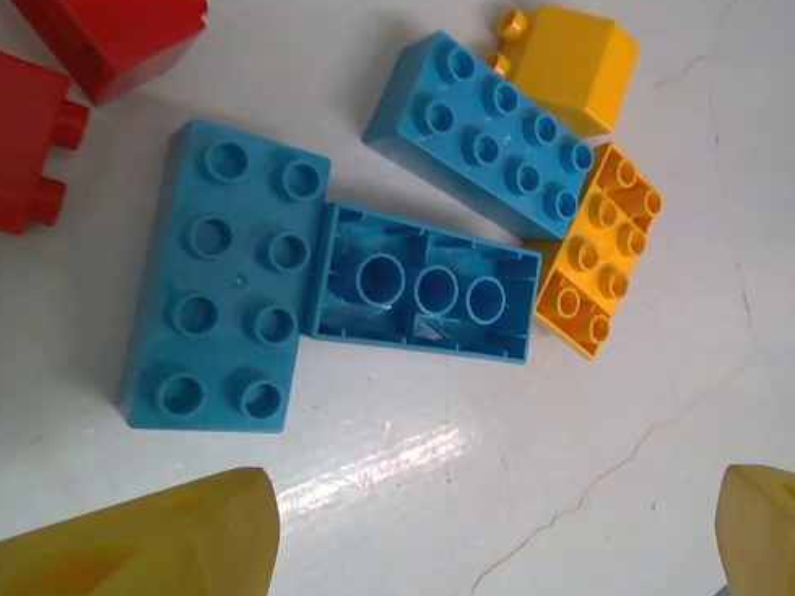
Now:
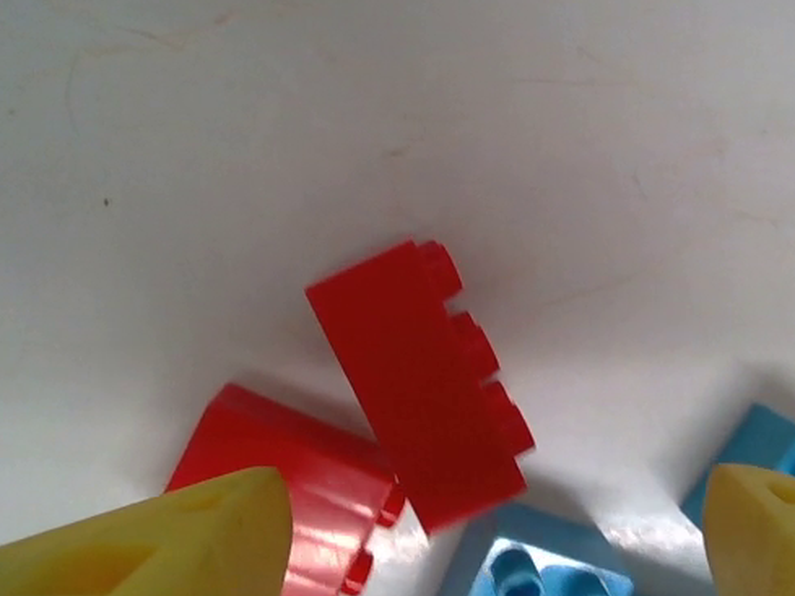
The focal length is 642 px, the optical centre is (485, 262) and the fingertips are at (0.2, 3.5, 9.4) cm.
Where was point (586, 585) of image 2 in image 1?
[289, 156]
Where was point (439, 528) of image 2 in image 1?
[127, 67]
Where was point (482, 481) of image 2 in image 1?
[159, 20]
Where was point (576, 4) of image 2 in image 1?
out of view
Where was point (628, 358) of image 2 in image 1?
[285, 5]
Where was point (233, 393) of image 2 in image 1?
out of view
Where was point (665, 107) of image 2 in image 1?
out of view
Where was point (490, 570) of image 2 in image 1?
[193, 152]
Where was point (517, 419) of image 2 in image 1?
out of view
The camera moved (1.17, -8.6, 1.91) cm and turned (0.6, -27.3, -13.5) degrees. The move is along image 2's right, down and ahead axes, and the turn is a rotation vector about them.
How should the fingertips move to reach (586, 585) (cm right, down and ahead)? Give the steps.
In image 1: (289, 156)
Lens distortion: small
With the camera's turn undone = (289, 156) rotated by (-0.6, 27.3, 13.5) degrees = (628, 159)
Disparity in y = 159 - 585 = -426 px
Pixels from centre = 159 - 262 = -103 px
Depth = (focal length * move down - pixels from centre * move ahead) / disparity = (642 * (-8.6) - (-103) * 1.91) / (-426) = (-5521.2 - (-196.73)) / (-426) = -5324.47 / (-426) = 12.5 cm
Right of the camera = (x - centre x) * depth / focal length = (586 - 485) * 12.5 / 642 = 2.0 cm
Down from the camera = (y - centre y) * depth / focal length = (585 - 262) * 12.5 / 642 = 6.3 cm
Offset = (right, down, depth) - fingertips = (2.0, 6.3, 12.5) - (0.2, 3.5, 9.4) = (1.8, 2.8, 3.1) cm
Between the fingers? no
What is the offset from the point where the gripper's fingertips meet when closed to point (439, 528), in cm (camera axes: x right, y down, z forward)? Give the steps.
In image 1: (127, 67)
Lens distortion: small
With the camera's turn undone = (127, 67) rotated by (-0.6, 27.3, 13.5) degrees = (509, 60)
Disparity in y = 60 - 528 = -468 px
Pixels from centre = 60 - 262 = -202 px
Depth = (focal length * move down - pixels from centre * move ahead) / disparity = (642 * (-8.6) - (-202) * 1.91) / (-468) = (-5521.2 - (-385.82)) / (-468) = -5135.38 / (-468) = 11.0 cm
Right of the camera = (x - centre x) * depth / focal length = (439 - 485) * 11.0 / 642 = -0.8 cm
Down from the camera = (y - centre y) * depth / focal length = (528 - 262) * 11.0 / 642 = 4.6 cm
Offset = (right, down, depth) - fingertips = (-0.8, 4.6, 11.0) - (0.2, 3.5, 9.4) = (-1.0, 1.1, 1.6) cm
Between the fingers? maybe
